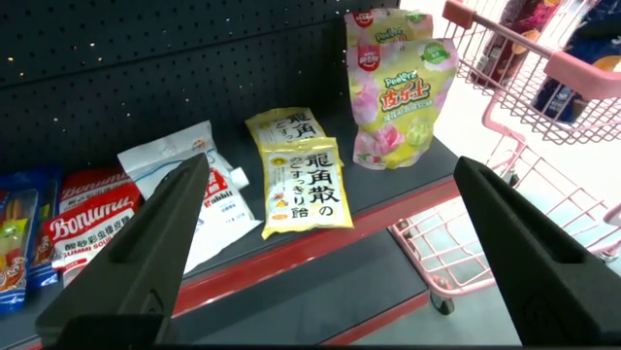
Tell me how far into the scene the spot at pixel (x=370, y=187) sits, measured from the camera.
526 millimetres, roughly.
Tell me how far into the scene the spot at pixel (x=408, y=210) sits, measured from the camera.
535 millimetres, roughly.
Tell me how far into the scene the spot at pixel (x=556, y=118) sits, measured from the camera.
447 millimetres, roughly.
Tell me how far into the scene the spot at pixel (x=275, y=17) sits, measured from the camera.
521 millimetres, roughly.
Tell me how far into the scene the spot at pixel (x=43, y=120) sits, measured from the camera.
475 millimetres, roughly.
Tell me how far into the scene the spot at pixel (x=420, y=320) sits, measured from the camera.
860 millimetres, roughly.
